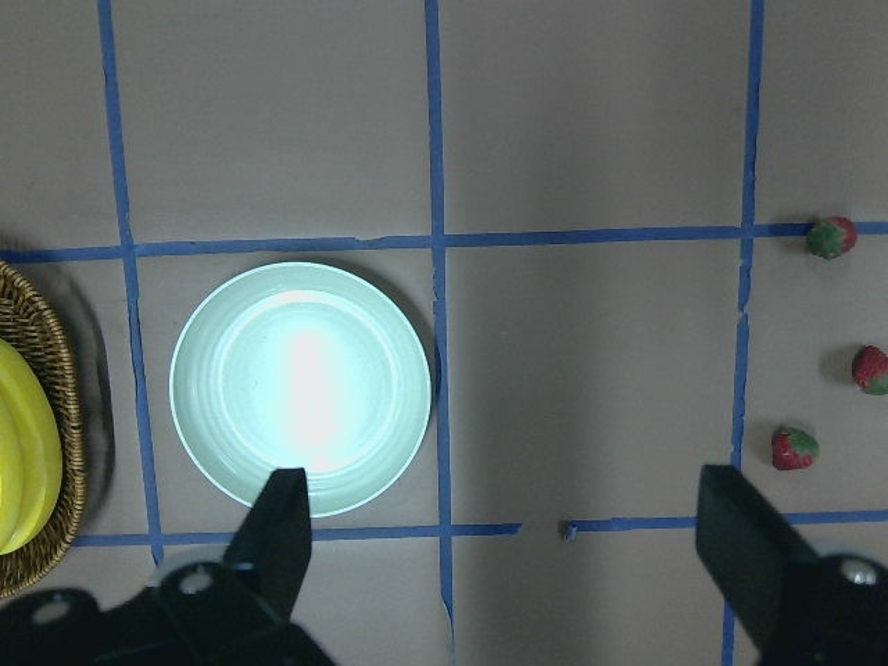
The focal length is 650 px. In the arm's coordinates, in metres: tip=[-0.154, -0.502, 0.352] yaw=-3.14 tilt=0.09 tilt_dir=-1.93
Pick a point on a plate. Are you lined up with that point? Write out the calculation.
Plate: at (300, 368)
Going straight down, the gripper lands at: (466, 326)
Offset right in the picture ≈ -0.129 m
Offset up in the picture ≈ -0.030 m
Picture right, in the arm's axes = (cos(yaw), sin(yaw)) = (cos(-3.14), sin(-3.14)) = (-1.000, -0.002)
Picture up, in the arm's axes = (-sin(yaw), cos(yaw)) = (0.002, -1.000)
Move = offset right × picture right + offset up × picture up = -0.129 × (-1.000, -0.002) + (-0.030) × (0.002, -1.000) = (0.129, 0.030) m
Target = tip + move = (-0.154, -0.502) + (0.129, 0.030) = (-0.025, -0.472) m
Distance to move = √(0.129² + 0.030²) = 0.132 m
Lined up (within 0.02 m)? 0.132 ≥ 0.02, so no
